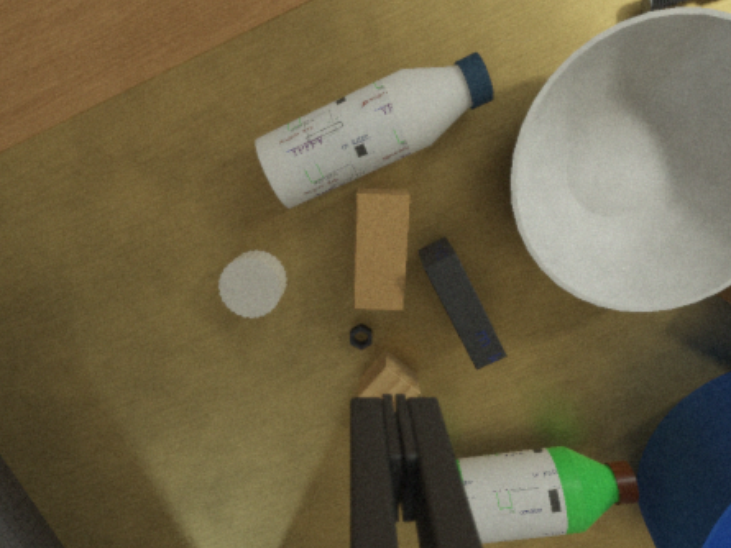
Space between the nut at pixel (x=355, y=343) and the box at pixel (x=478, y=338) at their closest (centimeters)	6 cm
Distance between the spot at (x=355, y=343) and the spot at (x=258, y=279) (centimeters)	9 cm
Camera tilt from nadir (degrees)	15°
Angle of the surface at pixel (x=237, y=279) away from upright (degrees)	90°
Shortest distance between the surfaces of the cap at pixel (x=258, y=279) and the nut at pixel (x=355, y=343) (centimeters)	6 cm
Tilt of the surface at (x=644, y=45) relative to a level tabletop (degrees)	59°
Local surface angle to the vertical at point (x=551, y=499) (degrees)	62°
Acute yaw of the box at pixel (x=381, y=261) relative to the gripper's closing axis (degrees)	88°
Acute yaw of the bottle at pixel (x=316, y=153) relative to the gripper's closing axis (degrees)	24°
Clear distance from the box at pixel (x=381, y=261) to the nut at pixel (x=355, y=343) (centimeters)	2 cm
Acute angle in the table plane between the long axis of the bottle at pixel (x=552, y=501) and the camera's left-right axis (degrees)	10°
